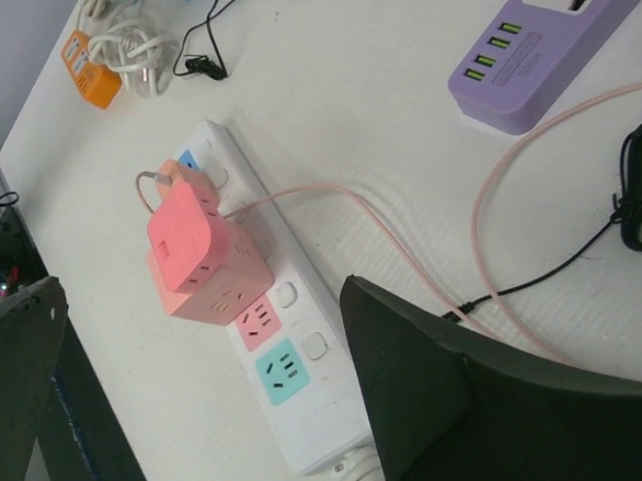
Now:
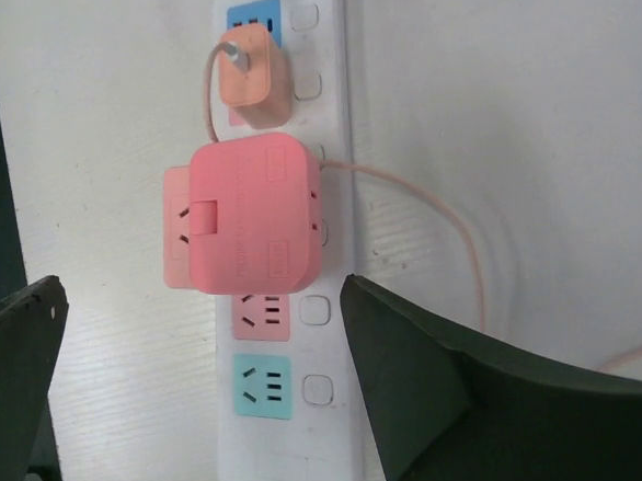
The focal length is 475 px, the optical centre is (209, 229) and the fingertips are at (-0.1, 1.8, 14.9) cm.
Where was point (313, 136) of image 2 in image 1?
[236, 200]
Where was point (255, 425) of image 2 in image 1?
[291, 403]
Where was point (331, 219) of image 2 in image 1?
[268, 237]
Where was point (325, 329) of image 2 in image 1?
[298, 301]
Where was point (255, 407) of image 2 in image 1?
[285, 390]
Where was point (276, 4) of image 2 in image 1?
[188, 153]
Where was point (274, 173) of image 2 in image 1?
[179, 204]
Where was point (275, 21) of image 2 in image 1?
[191, 162]
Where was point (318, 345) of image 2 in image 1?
[299, 315]
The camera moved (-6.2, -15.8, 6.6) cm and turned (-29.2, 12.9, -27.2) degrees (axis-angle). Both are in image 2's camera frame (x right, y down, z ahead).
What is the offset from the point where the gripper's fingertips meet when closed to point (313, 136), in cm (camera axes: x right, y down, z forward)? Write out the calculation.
In image 1: (236, 200)
Lens distortion: small
Without the rotation = (236, 200) rotated by (29.2, -12.9, 27.2) degrees = (203, -76)
Disparity in y = -76 - 136 = -212 px
Pixels from centre = -76 - 229 = -305 px
Depth = (focal length · move down - pixels from centre · move ahead) / disparity = (475 · (-15.8) - (-305) · 6.6) / (-212) = (-7505 - (-2013)) / (-212) = -5492 / (-212) = 25.9 cm
Right of the camera = (x - centre x) · depth / focal length = (313 - 209) · 25.9 / 475 = 5.7 cm
Down from the camera = (y - centre y) · depth / focal length = (136 - 229) · 25.9 / 475 = -5.1 cm
From the fingertips = (right, down, depth) - fingertips = (5.7, -5.1, 25.9) - (-0.1, 1.8, 14.9) = (5.8, -6.9, 11.0) cm
If I closed now, would that point be between the fingertips? no
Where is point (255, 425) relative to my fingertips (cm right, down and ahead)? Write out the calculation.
In image 1: (291, 403)
Lens distortion: small
Without the rotation = (291, 403) rotated by (29.2, -12.9, 27.2) degrees = (156, 153)
Disparity in y = 153 - 425 = -272 px
Pixels from centre = 153 - 229 = -76 px
Depth = (focal length · move down - pixels from centre · move ahead) / disparity = (475 · (-15.8) - (-76) · 6.6) / (-272) = (-7505 - (-501.6)) / (-272) = -7003.4 / (-272) = 25.7 cm
Right of the camera = (x - centre x) · depth / focal length = (255 - 209) · 25.7 / 475 = 2.5 cm
Down from the camera = (y - centre y) · depth / focal length = (425 - 229) · 25.7 / 475 = 10.6 cm
From the fingertips = (right, down, depth) - fingertips = (2.5, 10.6, 25.7) - (-0.1, 1.8, 14.9) = (2.6, 8.8, 10.8) cm
If I closed now, would that point be between the fingertips? no
